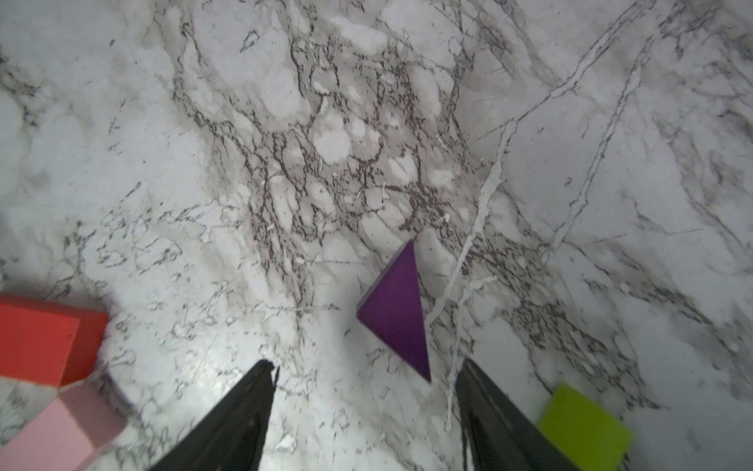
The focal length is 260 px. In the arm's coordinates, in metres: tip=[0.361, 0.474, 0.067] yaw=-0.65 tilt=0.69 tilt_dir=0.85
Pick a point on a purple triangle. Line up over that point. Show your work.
Purple triangle: pixel (397, 314)
Spot straight below the gripper: (365, 354)
Gap right in the image ≈ 0.013 m
Gap up in the image ≈ 0.020 m
Image right, in the arm's axes = (cos(yaw), sin(yaw)) = (cos(-0.65), sin(-0.65)) = (0.796, -0.605)
Image up, in the arm's axes = (-sin(yaw), cos(yaw)) = (0.605, 0.796)
Move = gap right · image right + gap up · image up = 0.013 · (0.796, -0.605) + 0.020 · (0.605, 0.796) = (0.022, 0.008) m
Target = tip + move = (0.361, 0.474) + (0.022, 0.008) = (0.383, 0.482) m
Distance to move = √(0.022² + 0.008²) = 0.023 m
Lined up before moving (within 0.02 m)? 0.023 ≥ 0.02, so no
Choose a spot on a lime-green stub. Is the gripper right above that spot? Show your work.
Lime-green stub: pixel (582, 428)
Spot straight below the gripper: (365, 354)
Gap right in the image ≈ 0.099 m
Gap up in the image ≈ -0.026 m
Image right, in the arm's axes = (cos(yaw), sin(yaw)) = (cos(-0.65), sin(-0.65)) = (0.796, -0.605)
Image up, in the arm's axes = (-sin(yaw), cos(yaw)) = (0.605, 0.796)
Move = gap right · image right + gap up · image up = 0.099 · (0.796, -0.605) + (-0.026) · (0.605, 0.796) = (0.063, -0.081) m
Target = tip + move = (0.361, 0.474) + (0.063, -0.081) = (0.424, 0.393) m
Distance to move = √(0.063² + (-0.081)²) = 0.103 m
Lined up (within 0.02 m)? 0.103 ≥ 0.02, so no
